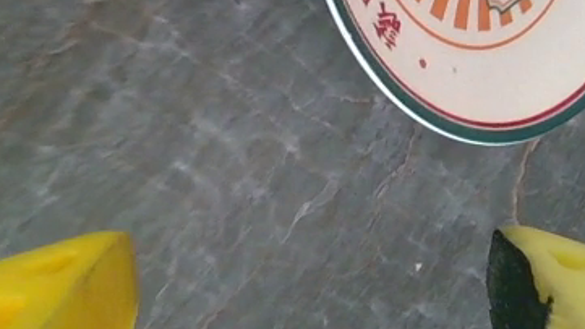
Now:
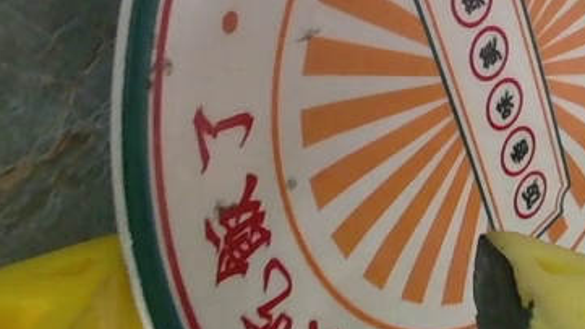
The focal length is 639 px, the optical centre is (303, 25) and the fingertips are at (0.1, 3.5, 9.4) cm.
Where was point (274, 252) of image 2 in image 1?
out of view
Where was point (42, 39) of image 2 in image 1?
out of view
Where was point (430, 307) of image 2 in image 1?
[447, 25]
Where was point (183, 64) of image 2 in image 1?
out of view
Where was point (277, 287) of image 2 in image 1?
out of view
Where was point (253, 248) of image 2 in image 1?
out of view
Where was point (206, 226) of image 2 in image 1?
out of view
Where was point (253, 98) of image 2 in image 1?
out of view
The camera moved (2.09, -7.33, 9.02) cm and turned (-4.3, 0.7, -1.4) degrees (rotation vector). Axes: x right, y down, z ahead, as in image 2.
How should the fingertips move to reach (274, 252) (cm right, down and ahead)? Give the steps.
In image 1: out of view, so can't triangulate
Estimated depth ≈ 10.4 cm
Right of the camera = (x − centre x) × depth / focal length = (274 − 303) × 10.4 / 639 = -0.5 cm
Down from the camera = (y − centre y) × depth / focal length = (252 − 25) × 10.4 / 639 = 3.7 cm
From the fingertips = (right, down, depth) − fingertips = (-0.5, 3.7, 10.4) − (0.1, 3.5, 9.4) = (-0.6, 0.2, 1.0) cm
Is that point where the fingertips would close? maybe
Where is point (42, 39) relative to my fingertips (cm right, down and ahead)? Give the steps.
In image 1: out of view, so can't triangulate
Estimated depth ≈ 8.8 cm
Right of the camera = (x − centre x) × depth / focal length = (42 − 303) × 8.8 / 639 = -3.6 cm
Down from the camera = (y − centre y) × depth / focal length = (39 − 25) × 8.8 / 639 = 0.2 cm
From the fingertips = (right, down, depth) − fingertips = (-3.6, 0.2, 8.8) − (0.1, 3.5, 9.4) = (-3.7, -3.3, -0.6) cm
Is that point where the fingertips would close? no
